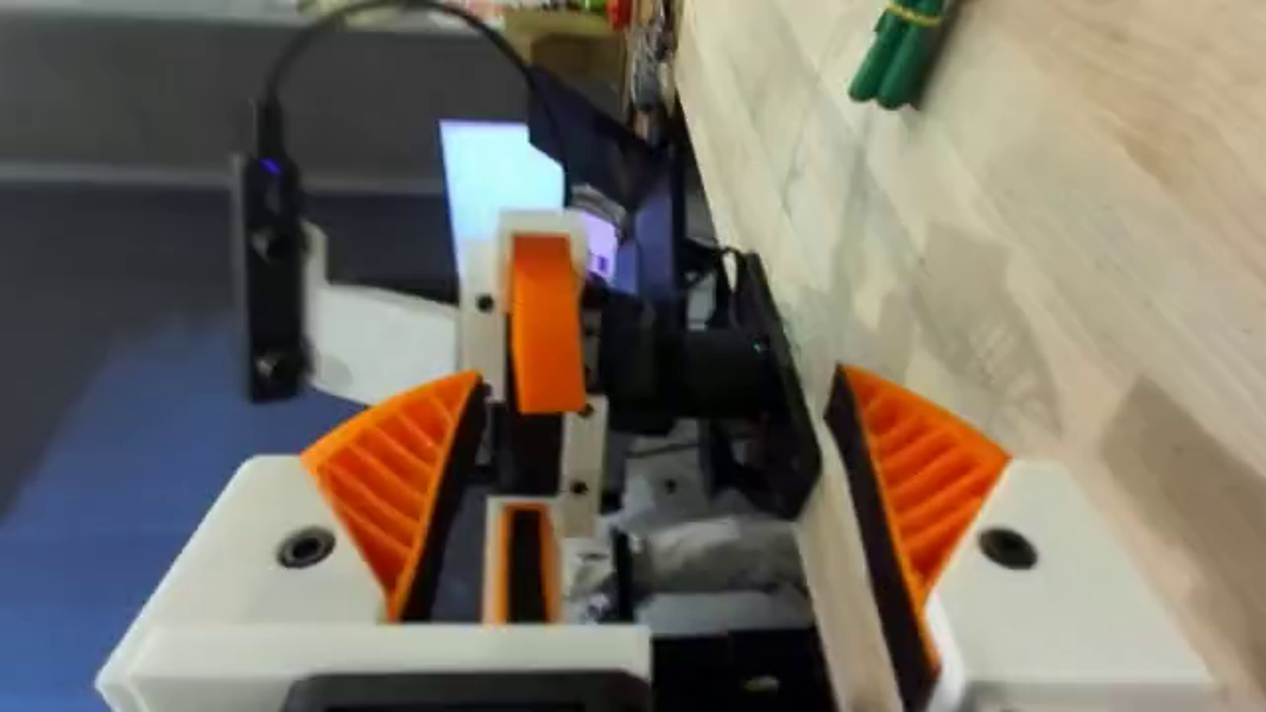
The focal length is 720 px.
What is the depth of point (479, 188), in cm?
184.1
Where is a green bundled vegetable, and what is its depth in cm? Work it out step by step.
Location: (885, 82)
Endpoints: (874, 40), (931, 64)
Size in pixels = sqrt((931 - 874)**2 + (64 - 40)**2) = 62 px
Physical size ~ 2.5 cm
Distance from the camera = focal length * physical size / size in pixels = 720 * 2.5 / 62 = 29.0 cm
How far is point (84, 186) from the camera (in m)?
2.739
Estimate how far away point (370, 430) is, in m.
0.172
